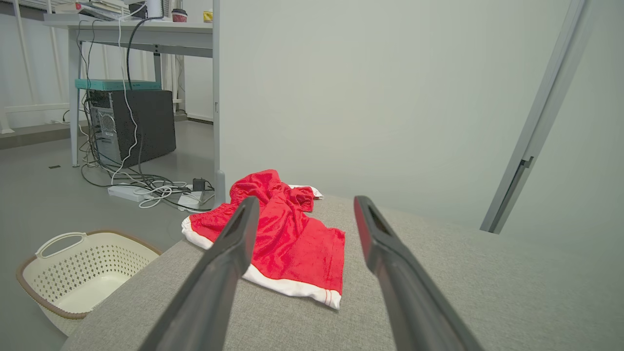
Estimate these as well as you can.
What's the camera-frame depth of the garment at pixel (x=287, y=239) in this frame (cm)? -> Maybe 36.5 centimeters.
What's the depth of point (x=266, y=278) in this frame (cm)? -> Maybe 28.6 centimeters.
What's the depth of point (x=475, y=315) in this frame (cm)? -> Maybe 26.8 centimeters.
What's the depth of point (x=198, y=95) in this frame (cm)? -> Maybe 299.8 centimeters.
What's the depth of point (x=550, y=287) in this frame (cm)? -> Maybe 32.2 centimeters.
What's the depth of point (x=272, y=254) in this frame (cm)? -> Maybe 32.7 centimeters.
